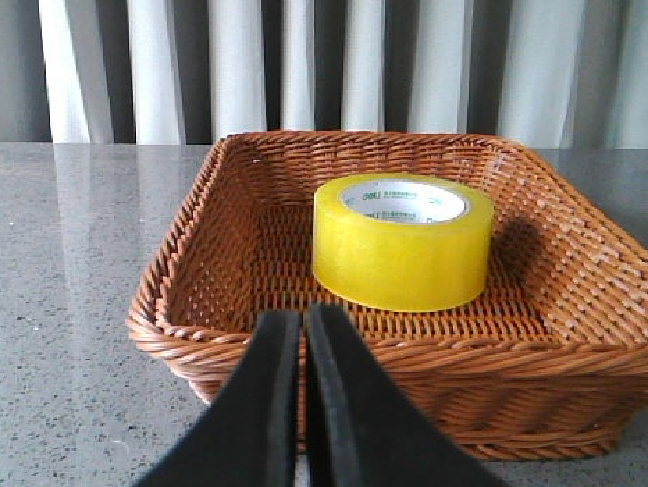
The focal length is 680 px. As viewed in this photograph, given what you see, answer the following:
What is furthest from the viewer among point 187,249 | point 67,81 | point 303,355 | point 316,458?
point 67,81

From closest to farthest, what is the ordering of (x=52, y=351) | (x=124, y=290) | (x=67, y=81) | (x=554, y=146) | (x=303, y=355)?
(x=303, y=355)
(x=52, y=351)
(x=124, y=290)
(x=67, y=81)
(x=554, y=146)

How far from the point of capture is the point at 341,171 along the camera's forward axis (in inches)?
21.99

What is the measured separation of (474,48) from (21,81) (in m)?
0.521

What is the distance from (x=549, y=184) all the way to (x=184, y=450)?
1.372 ft

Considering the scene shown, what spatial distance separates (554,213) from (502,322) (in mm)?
81

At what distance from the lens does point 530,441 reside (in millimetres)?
301

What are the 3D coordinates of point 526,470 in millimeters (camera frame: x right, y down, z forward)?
(86, 96, 303)

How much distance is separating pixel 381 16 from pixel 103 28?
0.308 meters

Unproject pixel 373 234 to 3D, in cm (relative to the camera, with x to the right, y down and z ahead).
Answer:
(2.8, -0.5, 38.4)

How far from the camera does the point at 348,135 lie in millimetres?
555

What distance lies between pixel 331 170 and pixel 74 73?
34.8 centimetres

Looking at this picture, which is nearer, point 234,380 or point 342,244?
point 234,380

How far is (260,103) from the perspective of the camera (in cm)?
76.6

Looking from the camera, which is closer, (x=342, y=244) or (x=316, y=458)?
(x=316, y=458)

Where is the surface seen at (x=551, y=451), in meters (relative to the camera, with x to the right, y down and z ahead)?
(0.097, 0.088, 0.305)

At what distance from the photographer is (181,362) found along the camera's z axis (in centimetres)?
25.4

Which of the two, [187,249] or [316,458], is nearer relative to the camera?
[316,458]

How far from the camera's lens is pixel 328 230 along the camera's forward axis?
16.01 inches

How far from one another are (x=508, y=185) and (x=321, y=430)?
1.468 feet

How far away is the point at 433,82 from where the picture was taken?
0.765 metres

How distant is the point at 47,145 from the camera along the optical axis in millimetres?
754

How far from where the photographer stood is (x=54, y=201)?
59.3 centimetres
